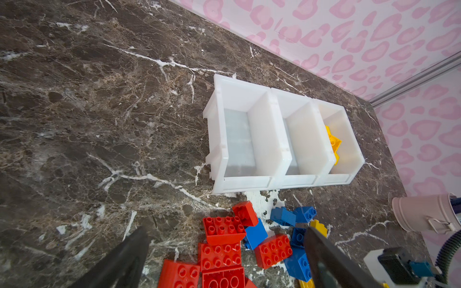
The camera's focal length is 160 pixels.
**Do we move right or left to line up with the blue brick seen at <296, 263>?**
right

**what sideways move puts the gripper in line with the blue lego seen at <282, 216>? In m, please.**
0.102 m right

**Robot, how far forward along the gripper's pointing direction is the blue lego seen at <282, 216> from your fingertips? In m, please.**
approx. 0.139 m

**Along the direction of approach, how far does the blue brick seen at <296, 263> lie ahead of the tips? In m, please.**
approx. 0.092 m

